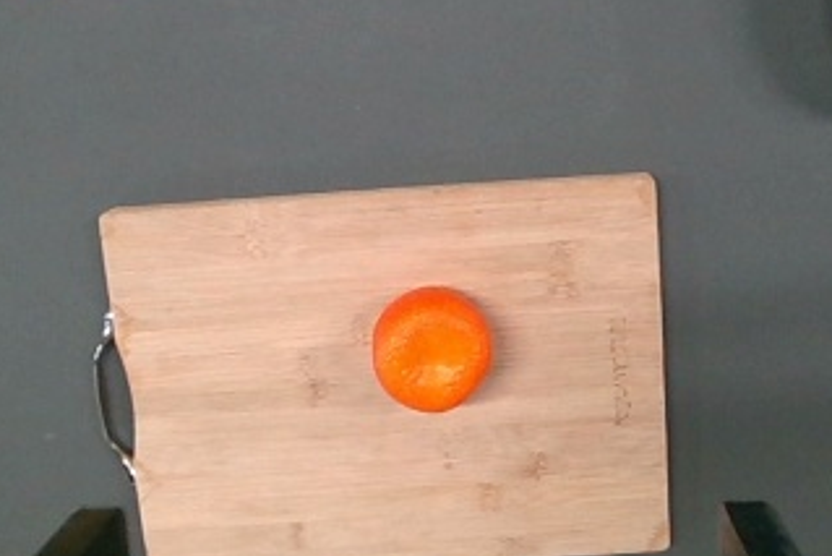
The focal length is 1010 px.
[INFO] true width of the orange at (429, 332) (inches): 2.6
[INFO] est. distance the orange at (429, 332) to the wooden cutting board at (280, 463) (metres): 0.152
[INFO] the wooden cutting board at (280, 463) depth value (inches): 24.8
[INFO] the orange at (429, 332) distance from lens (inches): 21.9
